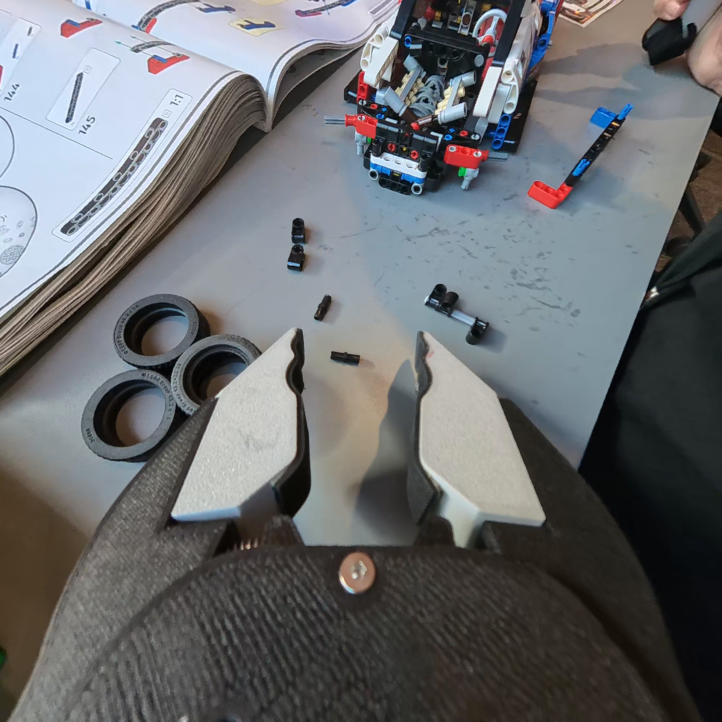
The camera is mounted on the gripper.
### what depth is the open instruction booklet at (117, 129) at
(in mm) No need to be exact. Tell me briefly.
Its depth is about 181 mm.

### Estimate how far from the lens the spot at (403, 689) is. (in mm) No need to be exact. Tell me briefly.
Estimated at 39 mm.

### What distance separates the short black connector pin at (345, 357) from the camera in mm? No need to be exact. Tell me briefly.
164 mm or so.

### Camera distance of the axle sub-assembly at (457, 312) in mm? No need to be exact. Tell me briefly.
Around 176 mm.

